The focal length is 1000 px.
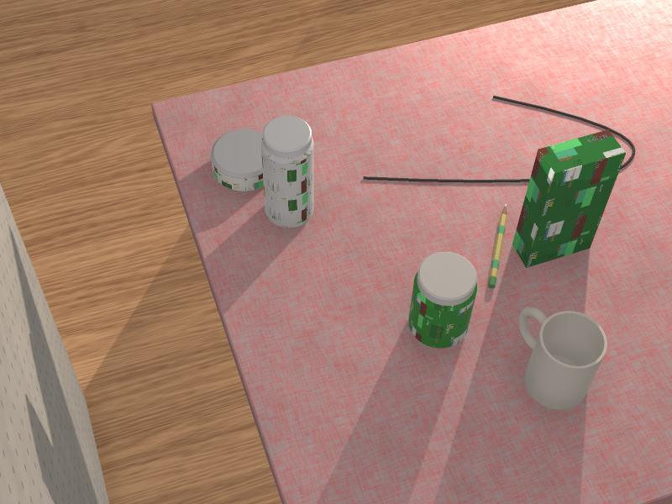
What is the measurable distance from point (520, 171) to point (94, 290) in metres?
1.114

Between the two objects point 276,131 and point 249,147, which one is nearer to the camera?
point 276,131

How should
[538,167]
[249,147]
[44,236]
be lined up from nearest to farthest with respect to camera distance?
[538,167] → [249,147] → [44,236]

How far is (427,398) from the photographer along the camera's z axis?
1131mm

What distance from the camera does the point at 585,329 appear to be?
110.2cm

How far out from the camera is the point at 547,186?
3.669 feet

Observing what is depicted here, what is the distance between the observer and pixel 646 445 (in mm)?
1102

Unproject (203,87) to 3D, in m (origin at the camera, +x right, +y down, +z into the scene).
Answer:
(-0.328, -0.407, 2.484)

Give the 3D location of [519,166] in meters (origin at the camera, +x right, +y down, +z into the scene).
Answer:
(0.245, -0.114, 1.336)

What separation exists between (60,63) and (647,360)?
1.826 meters

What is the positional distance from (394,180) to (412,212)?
0.057m

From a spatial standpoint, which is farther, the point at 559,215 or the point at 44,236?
the point at 44,236

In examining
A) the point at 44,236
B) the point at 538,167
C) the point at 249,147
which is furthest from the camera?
the point at 44,236

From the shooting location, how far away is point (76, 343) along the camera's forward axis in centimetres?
204.8

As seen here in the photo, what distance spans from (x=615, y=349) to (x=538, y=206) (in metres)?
0.192

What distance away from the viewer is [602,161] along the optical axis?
3.639 ft

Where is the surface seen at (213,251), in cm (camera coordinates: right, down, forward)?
(-15.2, -0.1, 124.5)

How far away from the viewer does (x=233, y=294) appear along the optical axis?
1.208 meters

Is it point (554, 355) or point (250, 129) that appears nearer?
point (554, 355)

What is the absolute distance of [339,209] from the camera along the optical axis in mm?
1288

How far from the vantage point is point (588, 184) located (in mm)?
1136

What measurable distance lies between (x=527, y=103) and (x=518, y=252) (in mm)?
261

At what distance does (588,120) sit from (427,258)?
409 millimetres
